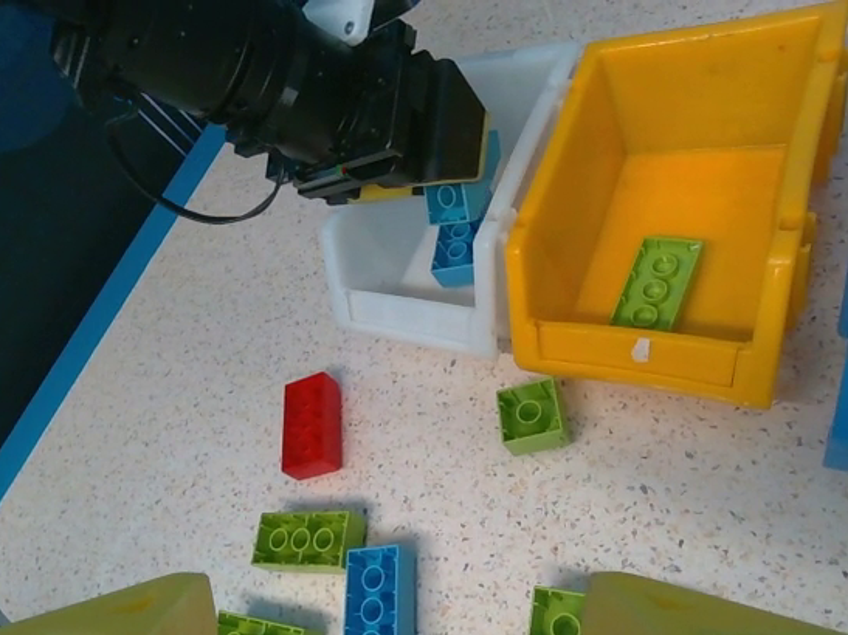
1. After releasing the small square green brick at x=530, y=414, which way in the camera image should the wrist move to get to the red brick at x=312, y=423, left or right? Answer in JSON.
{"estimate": "left"}
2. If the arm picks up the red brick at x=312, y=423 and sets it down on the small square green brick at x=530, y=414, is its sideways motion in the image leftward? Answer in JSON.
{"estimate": "no"}
